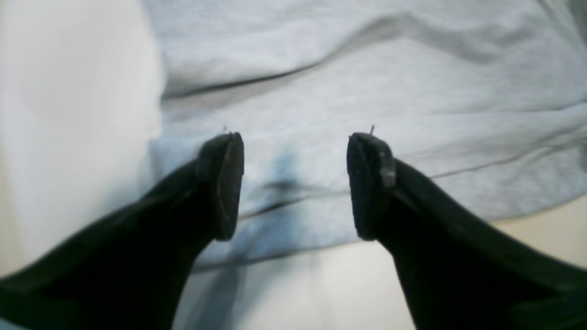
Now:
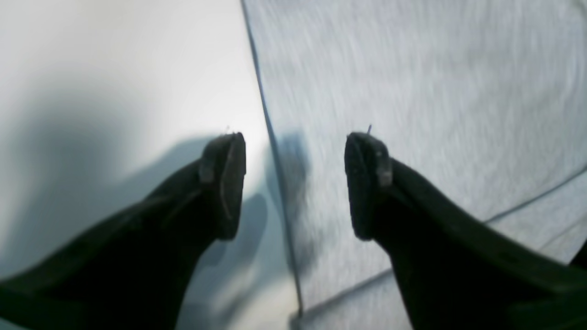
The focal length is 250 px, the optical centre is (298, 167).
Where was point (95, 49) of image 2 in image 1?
[133, 177]
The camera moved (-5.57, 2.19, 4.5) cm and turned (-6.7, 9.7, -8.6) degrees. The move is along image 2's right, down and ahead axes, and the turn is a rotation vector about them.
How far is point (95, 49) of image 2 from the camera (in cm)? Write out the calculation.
Same point in image 1: (133, 177)
Lens distortion: small
Corrected for the turn = (133, 177) rotated by (6.7, -9.7, 8.6) degrees = (65, 115)
Parallax in y = 115 - 49 = 66 px
Pixels from centre = 115 - 167 = -52 px
Depth = (focal length × move down - pixels from centre × move ahead) / parallax = (250 × 2.19 - (-52) × 4.5) / 66 = (547.5 - (-234)) / 66 = 781.5 / 66 = 11.8 cm
